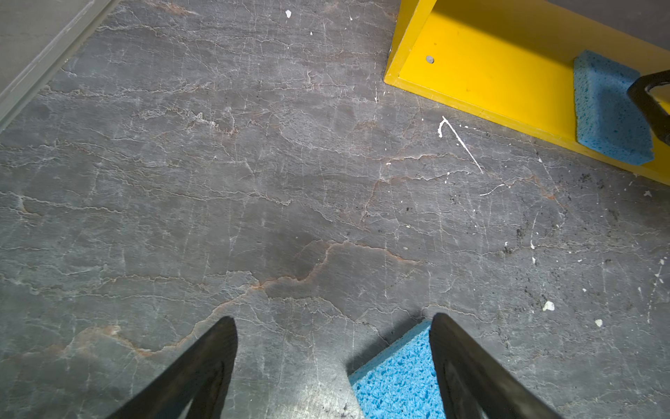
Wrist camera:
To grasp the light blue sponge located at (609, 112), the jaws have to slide right.
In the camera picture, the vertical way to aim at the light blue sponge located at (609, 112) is up.
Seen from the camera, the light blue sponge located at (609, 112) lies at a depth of 25.4 centimeters.
